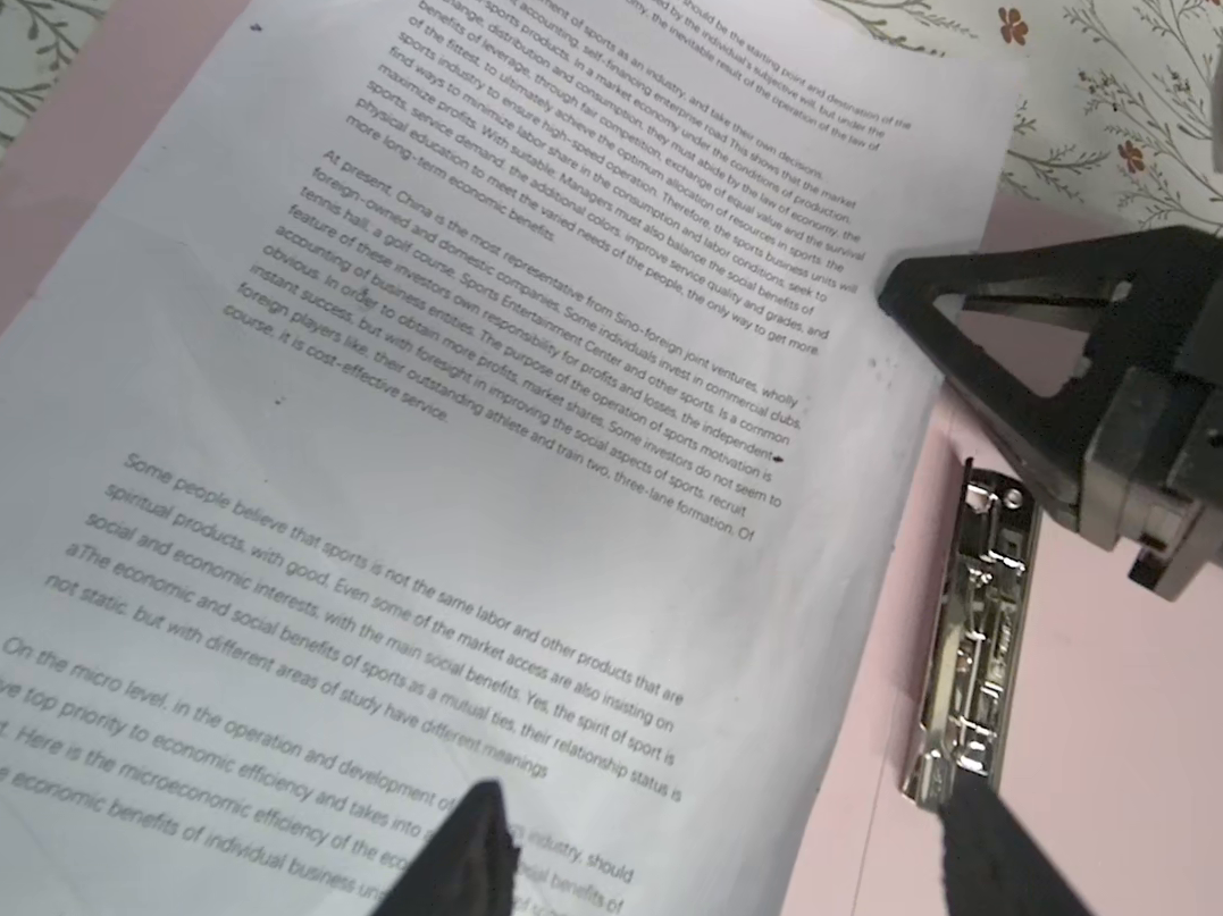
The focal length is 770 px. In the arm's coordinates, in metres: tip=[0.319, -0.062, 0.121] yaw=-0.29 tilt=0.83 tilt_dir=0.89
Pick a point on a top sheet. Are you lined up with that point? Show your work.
Top sheet: pixel (409, 481)
Spot straight below the gripper: (548, 729)
Error right in the picture ≈ -0.037 m
Error up in the picture ≈ 0.056 m
Picture right, in the arm's axes = (cos(yaw), sin(yaw)) = (cos(-0.29), sin(-0.29)) = (0.958, -0.286)
Picture up, in the arm's axes = (-sin(yaw), cos(yaw)) = (0.286, 0.958)
Move = error right × picture right + error up × picture up = -0.037 × (0.958, -0.286) + 0.056 × (0.286, 0.958) = (-0.019, 0.064) m
New position = tip + move = (0.319, -0.062) + (-0.019, 0.064) = (0.300, 0.002) m
Distance to move = √((-0.019)² + 0.064²) = 0.067 m
Lined up (within 0.02 m)? 0.067 ≥ 0.02, so no
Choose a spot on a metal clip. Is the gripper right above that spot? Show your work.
Metal clip: pixel (991, 529)
Spot straight below the gripper: (548, 729)
Error right in the picture ≈ 0.133 m
Error up in the picture ≈ 0.049 m
Picture right, in the arm's axes = (cos(yaw), sin(yaw)) = (cos(-0.29), sin(-0.29)) = (0.958, -0.286)
Picture up, in the arm's axes = (-sin(yaw), cos(yaw)) = (0.286, 0.958)
Move = error right × picture right + error up × picture up = 0.133 × (0.958, -0.286) + 0.049 × (0.286, 0.958) = (0.141, 0.009) m
New position = tip + move = (0.319, -0.062) + (0.141, 0.009) = (0.460, -0.053) m
Distance to move = √(0.141² + 0.009²) = 0.141 m
Lined up (within 0.02 m)? 0.141 ≥ 0.02, so no
